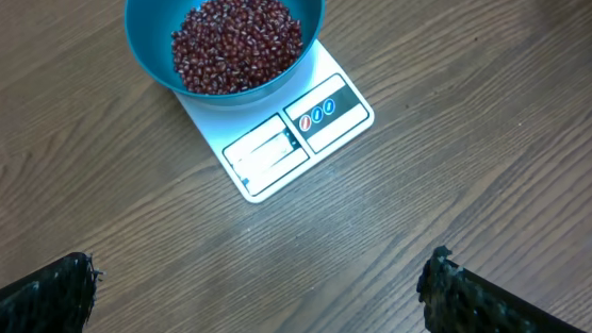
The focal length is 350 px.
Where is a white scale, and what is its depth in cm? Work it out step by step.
Location: (272, 135)
Edge pixels: (213, 151), (340, 67)
Size in the image = √((340 - 213)² + (151 - 67)²) = 152 px
True size ≈ 15.3 cm
Distance = focal length · true size / size in the image = 350 · 15.3 / 152 = 35.2 cm
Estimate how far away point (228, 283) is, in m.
0.331
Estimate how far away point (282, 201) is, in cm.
34.4
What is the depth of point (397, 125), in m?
0.352
